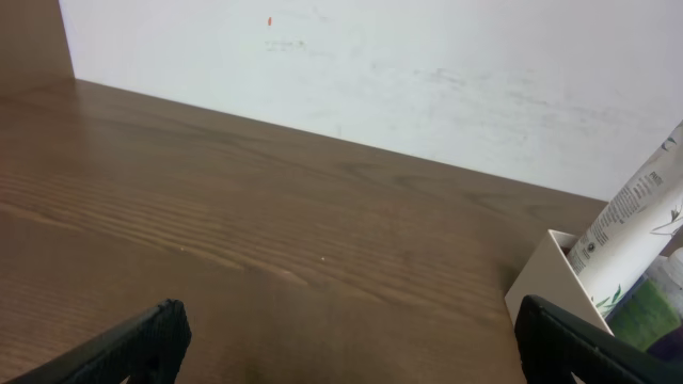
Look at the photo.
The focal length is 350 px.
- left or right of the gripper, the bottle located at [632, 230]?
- Right.
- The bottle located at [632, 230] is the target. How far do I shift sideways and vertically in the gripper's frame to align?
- Right: 0.20 m; down: 0.06 m.
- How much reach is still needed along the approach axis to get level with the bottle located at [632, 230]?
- 0.13 m.
